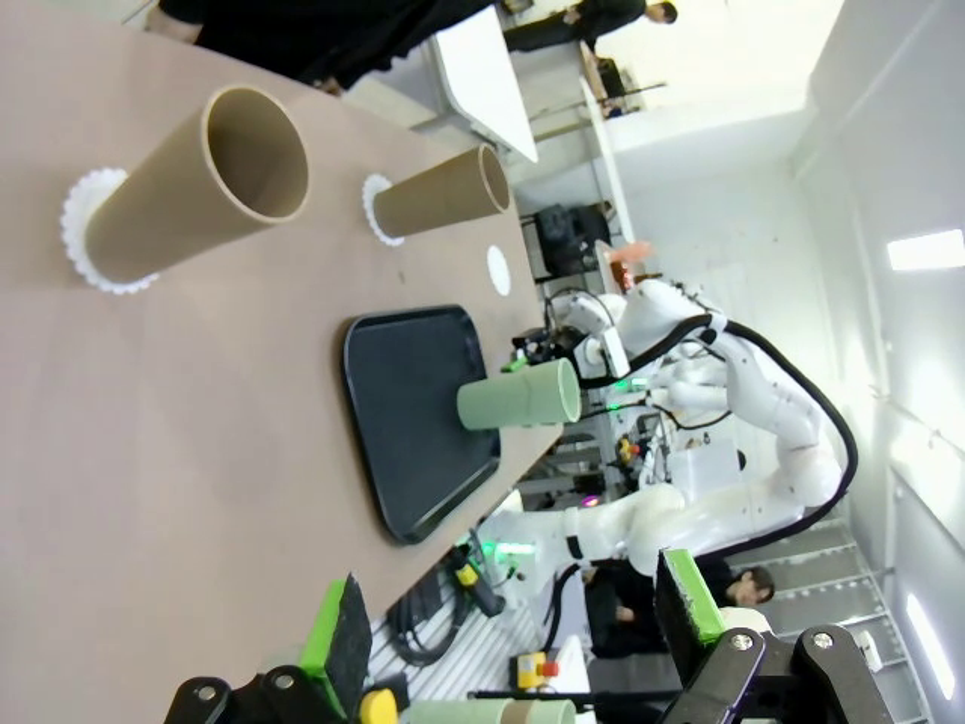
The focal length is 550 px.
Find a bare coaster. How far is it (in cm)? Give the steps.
Pixel: (498, 270)
Endpoints: (492, 246), (504, 294)
Size in the image = √((504 - 492)² + (294 - 246)²) = 49 px
Physical size ≈ 9.4 cm
Depth = focal length · physical size / size in the image = 550 · 9.4 / 49 = 105.5 cm
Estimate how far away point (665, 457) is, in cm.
277.6
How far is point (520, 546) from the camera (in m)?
1.084
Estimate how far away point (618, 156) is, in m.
3.831
